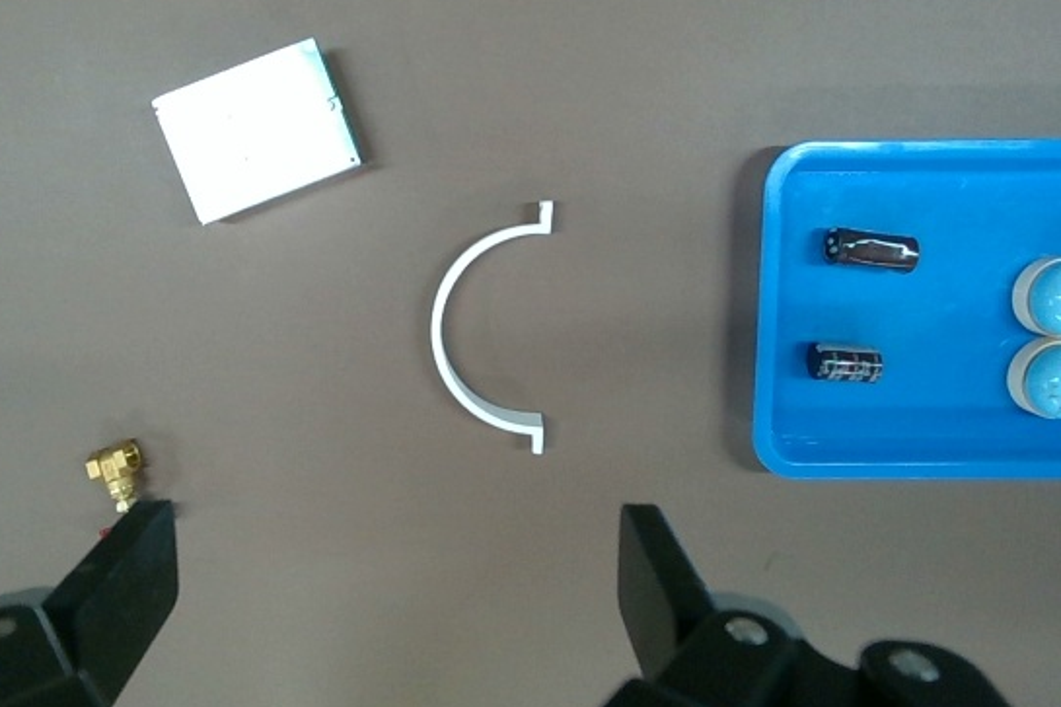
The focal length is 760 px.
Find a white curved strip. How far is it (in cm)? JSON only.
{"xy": [512, 421], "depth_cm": 60.0}
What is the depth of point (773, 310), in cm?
57.2
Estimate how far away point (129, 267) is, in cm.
60.9
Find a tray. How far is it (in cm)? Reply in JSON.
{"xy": [976, 201], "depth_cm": 59.2}
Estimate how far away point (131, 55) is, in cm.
58.9
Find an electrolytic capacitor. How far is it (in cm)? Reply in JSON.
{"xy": [847, 246], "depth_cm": 57.8}
